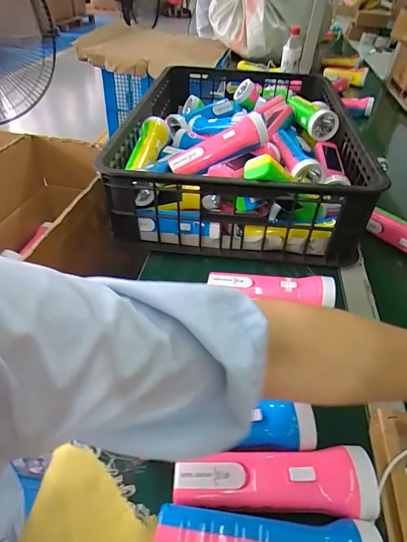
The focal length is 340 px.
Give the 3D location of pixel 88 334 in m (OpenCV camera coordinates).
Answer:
(-0.055, 0.030, 0.164)

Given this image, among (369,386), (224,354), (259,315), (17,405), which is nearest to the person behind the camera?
(17,405)

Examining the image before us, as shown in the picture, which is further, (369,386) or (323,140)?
(323,140)

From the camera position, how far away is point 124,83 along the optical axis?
4.268 feet

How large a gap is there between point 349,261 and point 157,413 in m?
0.422

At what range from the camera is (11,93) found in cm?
85.0

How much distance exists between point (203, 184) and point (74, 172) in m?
0.380

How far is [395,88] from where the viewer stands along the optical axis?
122.0 centimetres

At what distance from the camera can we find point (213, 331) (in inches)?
7.67

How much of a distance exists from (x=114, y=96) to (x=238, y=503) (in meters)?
1.423

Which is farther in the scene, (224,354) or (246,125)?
(246,125)

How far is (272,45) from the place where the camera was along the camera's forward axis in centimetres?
123.0

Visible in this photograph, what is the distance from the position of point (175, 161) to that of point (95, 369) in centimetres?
42.9

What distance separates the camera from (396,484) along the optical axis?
292 mm

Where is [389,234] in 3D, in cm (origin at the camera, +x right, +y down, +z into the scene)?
(31.2, -6.2, 57.0)

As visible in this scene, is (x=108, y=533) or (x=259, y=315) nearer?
(x=259, y=315)

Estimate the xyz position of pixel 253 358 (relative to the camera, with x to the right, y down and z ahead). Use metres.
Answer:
(0.029, 0.051, 0.199)

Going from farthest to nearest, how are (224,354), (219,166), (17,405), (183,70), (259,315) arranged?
(183,70)
(219,166)
(259,315)
(224,354)
(17,405)

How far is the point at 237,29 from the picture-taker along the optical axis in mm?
1265

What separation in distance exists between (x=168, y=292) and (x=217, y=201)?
34.8 centimetres

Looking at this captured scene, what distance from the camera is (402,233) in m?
0.555

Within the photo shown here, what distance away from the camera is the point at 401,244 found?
1.822ft

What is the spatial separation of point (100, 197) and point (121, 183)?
0.106 m
